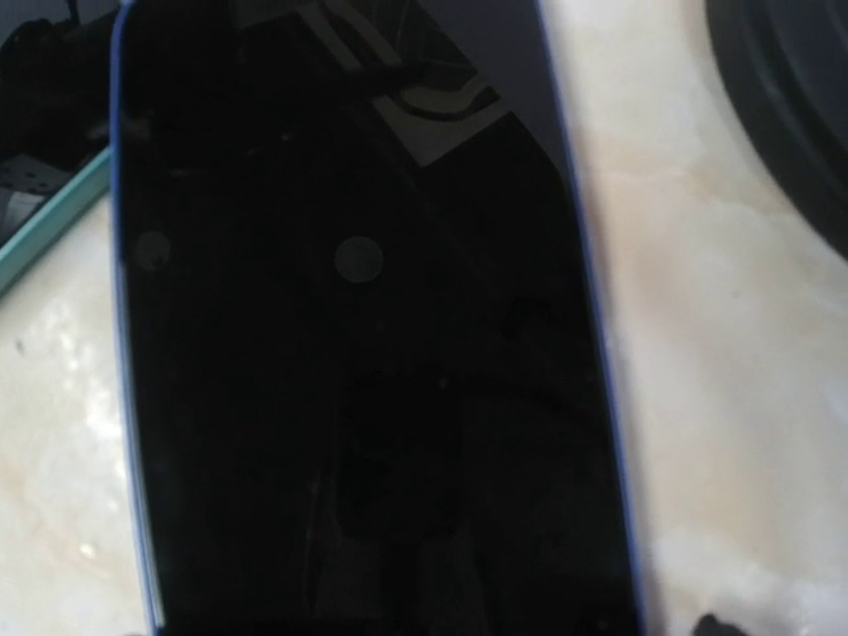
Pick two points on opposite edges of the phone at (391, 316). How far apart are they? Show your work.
Real size ≈ 7.2 cm
Edges: (119, 330), (588, 307)
Apparent size = √((588 - 119)² + (330 - 307)²) = 470 px
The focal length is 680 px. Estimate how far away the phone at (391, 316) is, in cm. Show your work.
Depth = focal length × real size / apparent size = 680 × 7.2 / 470 = 10.4 cm
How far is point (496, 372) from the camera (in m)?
0.10
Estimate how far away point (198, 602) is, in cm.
9.4
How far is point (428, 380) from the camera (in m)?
0.10
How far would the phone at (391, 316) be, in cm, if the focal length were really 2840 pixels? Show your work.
Depth = focal length × real size / apparent size = 2840 × 7.2 / 470 = 43.5 cm
